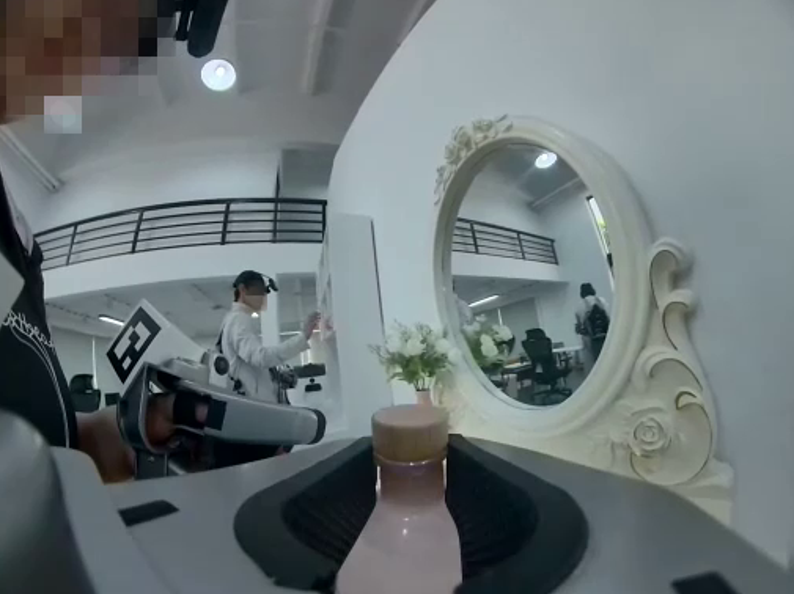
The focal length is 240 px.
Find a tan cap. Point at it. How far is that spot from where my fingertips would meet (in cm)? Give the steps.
Where the fingertips would meet: pixel (394, 433), depth ≈ 10.7 cm
Tan cap: pixel (411, 434), depth ≈ 9.0 cm
Forward = object depth − fingertip depth = 9.0 − 10.7 = -1.7 cm
Right of the fingertips ≈ 0.8 cm
Down from the fingertips ≈ -0.8 cm
Distance = √(forward² + right² + down²) = √((-1.7)² + 0.8² + (-0.8)²) = 2.0 cm
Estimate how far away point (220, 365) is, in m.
0.192
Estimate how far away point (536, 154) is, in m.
0.369
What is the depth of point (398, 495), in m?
0.096
